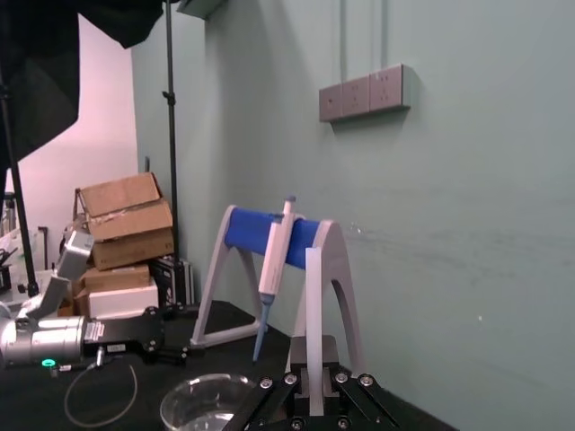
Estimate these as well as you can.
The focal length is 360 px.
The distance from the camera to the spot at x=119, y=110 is 2.47 meters.
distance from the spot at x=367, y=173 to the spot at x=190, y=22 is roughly 1.28 meters
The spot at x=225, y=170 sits 1.48 meters from the camera.
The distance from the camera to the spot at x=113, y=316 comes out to 1.70 meters.
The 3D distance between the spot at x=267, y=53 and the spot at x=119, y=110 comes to 1.72 meters.
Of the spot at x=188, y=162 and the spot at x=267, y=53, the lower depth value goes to the spot at x=267, y=53.
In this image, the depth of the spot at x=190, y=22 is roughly 1.64 meters.
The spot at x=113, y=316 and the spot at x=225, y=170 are 0.92 meters apart.
